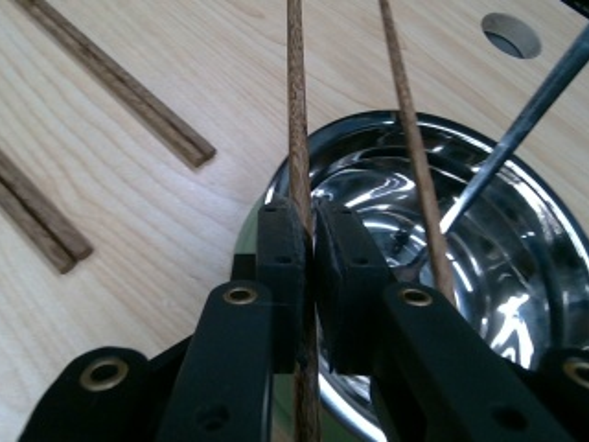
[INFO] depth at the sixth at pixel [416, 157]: 6.1 inches.
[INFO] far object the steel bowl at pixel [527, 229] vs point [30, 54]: Point [30, 54].
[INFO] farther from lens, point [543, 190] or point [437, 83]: Point [437, 83].
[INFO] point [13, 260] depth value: 6.3 inches.
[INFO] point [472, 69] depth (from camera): 11.2 inches.
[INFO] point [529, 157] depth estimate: 10.2 inches.
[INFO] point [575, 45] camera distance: 6.7 inches.
